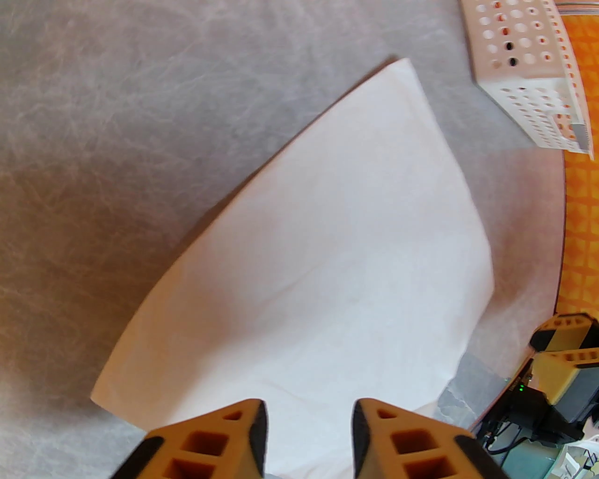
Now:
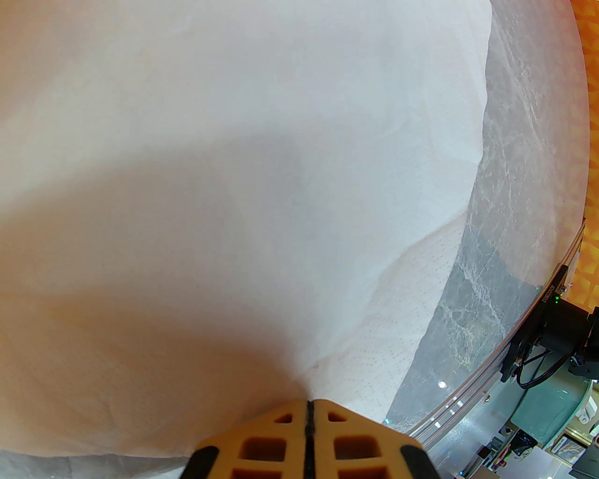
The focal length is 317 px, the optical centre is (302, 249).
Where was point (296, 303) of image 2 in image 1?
hidden
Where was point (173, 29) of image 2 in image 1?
[364, 326]
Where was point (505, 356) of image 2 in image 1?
[478, 431]
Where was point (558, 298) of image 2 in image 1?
[523, 386]
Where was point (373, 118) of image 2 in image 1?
[418, 340]
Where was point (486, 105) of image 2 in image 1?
[470, 302]
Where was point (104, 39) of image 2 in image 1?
[342, 332]
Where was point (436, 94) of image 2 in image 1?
[445, 316]
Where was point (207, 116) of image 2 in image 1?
[369, 357]
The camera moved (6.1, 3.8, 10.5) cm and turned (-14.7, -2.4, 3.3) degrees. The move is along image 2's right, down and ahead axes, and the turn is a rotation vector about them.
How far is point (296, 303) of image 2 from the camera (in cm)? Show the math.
Same point in image 1: hidden, so can't triangulate
Depth ≈ 7.8 cm
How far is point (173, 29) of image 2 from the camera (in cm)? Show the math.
Same point in image 1: (364, 326)
Lens distortion: too large to triangulate
Depth ≈ 4.3 cm
